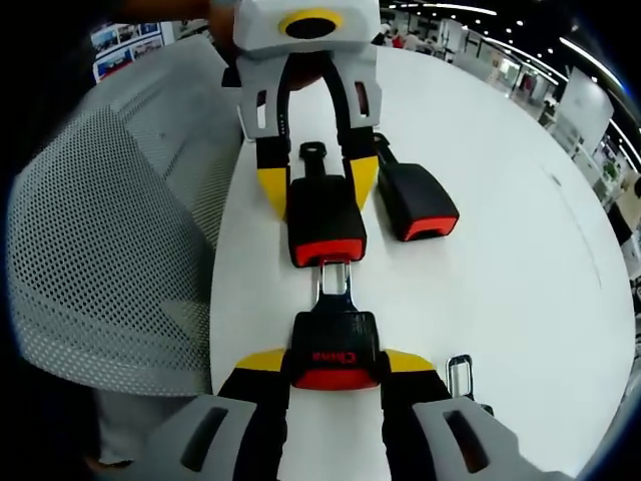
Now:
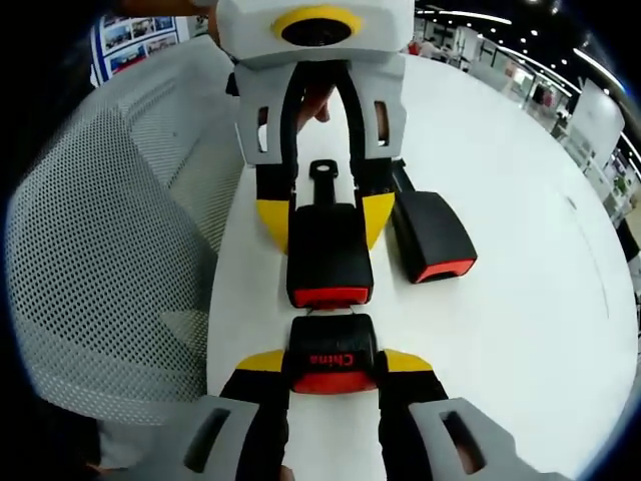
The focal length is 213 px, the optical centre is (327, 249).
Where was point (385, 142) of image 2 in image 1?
[366, 115]
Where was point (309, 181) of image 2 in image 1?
[300, 161]
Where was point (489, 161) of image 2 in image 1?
[471, 141]
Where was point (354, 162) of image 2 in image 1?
[341, 134]
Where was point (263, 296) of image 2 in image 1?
[263, 262]
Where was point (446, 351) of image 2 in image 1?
[439, 306]
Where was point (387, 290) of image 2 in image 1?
[377, 250]
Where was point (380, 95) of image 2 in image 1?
[359, 77]
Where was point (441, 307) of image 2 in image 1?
[430, 265]
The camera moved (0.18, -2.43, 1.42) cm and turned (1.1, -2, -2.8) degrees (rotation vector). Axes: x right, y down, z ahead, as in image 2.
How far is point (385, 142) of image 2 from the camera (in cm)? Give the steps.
Same point in image 1: (366, 115)
Lens distortion: too large to triangulate
Depth ≈ 12.0 cm
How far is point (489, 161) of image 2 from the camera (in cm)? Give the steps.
Same point in image 1: (471, 141)
Lens distortion: too large to triangulate
Depth ≈ 25.1 cm
